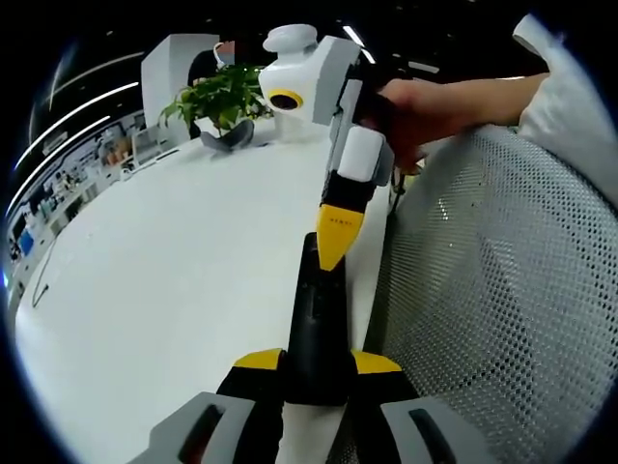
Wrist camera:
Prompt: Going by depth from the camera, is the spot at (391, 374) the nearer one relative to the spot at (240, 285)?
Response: Yes.

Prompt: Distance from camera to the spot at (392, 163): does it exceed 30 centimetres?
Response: No.

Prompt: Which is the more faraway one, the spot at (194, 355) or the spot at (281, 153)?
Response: The spot at (281, 153).

